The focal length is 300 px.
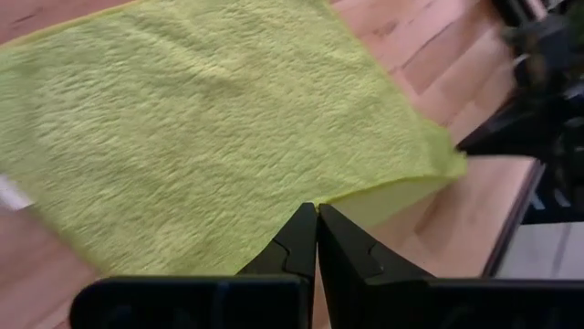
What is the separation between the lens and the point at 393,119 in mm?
297

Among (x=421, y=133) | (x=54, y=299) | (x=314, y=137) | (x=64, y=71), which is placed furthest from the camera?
(x=421, y=133)

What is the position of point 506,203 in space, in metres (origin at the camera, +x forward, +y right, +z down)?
(0.355, 0.258, 0.044)

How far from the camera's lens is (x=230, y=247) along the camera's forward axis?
0.639 feet

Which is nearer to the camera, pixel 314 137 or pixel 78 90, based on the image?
pixel 78 90

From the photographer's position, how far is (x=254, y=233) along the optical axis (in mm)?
204

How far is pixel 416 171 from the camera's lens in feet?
0.97

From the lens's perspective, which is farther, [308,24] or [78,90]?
[308,24]

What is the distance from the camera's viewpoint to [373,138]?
0.28m

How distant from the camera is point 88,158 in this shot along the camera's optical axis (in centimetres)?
17.0

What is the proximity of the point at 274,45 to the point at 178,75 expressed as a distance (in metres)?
0.09

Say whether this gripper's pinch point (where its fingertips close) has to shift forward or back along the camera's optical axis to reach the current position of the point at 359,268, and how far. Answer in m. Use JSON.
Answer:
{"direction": "back", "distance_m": 0.048}

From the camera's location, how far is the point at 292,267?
0.200 ft

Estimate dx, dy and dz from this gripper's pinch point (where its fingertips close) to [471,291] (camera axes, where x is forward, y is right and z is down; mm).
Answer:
(-75, 11, -4)

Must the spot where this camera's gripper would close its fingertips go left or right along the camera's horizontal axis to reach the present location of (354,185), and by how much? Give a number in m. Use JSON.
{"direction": "right", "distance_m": 0.042}

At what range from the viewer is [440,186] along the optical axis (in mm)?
306

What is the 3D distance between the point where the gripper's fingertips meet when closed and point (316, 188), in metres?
0.13

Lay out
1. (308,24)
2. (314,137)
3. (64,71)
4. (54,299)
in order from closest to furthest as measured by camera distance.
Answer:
(54,299), (64,71), (314,137), (308,24)

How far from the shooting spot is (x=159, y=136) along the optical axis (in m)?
0.19

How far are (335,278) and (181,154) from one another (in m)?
0.15

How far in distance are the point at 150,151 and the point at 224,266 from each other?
87 millimetres

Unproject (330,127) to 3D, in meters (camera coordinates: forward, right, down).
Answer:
(0.257, 0.032, -0.034)

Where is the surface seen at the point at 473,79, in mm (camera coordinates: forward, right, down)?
(389, 238, -117)

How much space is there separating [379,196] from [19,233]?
24.5cm

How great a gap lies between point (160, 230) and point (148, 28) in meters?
0.14

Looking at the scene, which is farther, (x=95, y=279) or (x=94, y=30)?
(x=94, y=30)

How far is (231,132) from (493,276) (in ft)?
1.01
